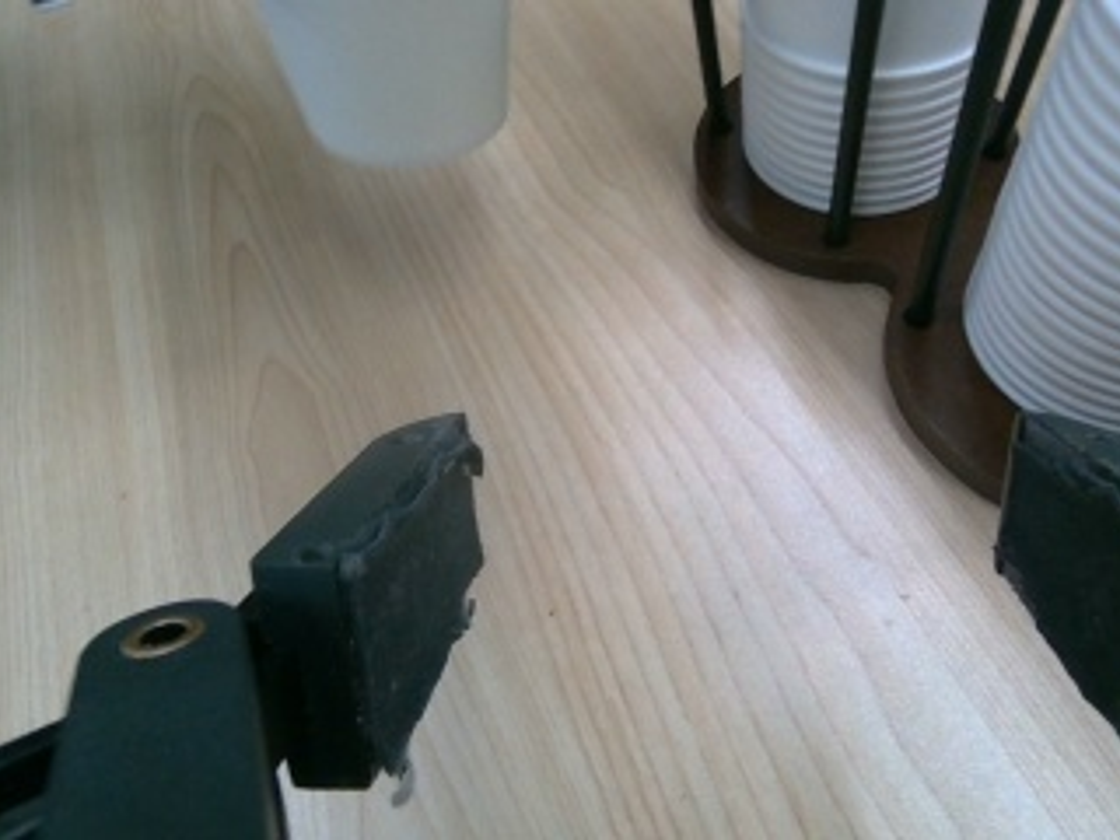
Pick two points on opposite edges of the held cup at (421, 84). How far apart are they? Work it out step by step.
Actual size ~ 5.3 cm
Edge pixels: (288, 84), (505, 84)
Size in the image = 505 - 288 = 217 px
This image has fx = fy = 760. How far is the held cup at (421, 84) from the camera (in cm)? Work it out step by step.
Distance = focal length * actual size / size in the image = 760 * 5.3 / 217 = 18.6 cm
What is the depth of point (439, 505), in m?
0.081
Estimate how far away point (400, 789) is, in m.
0.173
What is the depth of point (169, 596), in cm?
20.5
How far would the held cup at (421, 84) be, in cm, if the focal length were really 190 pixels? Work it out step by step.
Distance = focal length * actual size / size in the image = 190 * 5.3 / 217 = 4.6 cm
